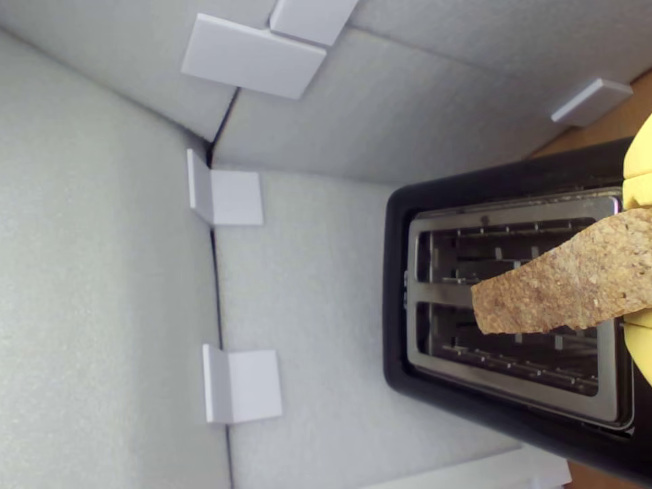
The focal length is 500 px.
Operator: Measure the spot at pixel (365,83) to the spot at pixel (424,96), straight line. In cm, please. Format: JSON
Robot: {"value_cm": 7.7}
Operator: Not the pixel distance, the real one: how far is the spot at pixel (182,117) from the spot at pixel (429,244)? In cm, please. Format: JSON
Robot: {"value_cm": 29.9}
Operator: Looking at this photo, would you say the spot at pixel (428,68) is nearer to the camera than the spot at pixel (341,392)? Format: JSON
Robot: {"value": true}
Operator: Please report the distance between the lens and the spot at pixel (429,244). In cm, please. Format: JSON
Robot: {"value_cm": 53.0}
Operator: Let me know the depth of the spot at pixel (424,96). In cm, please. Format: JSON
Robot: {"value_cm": 57.2}
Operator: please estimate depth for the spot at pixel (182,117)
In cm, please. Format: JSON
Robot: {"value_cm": 55.2}
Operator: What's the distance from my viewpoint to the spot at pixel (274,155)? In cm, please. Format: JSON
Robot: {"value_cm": 65.1}
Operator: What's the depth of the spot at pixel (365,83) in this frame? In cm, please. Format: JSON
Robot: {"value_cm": 53.9}
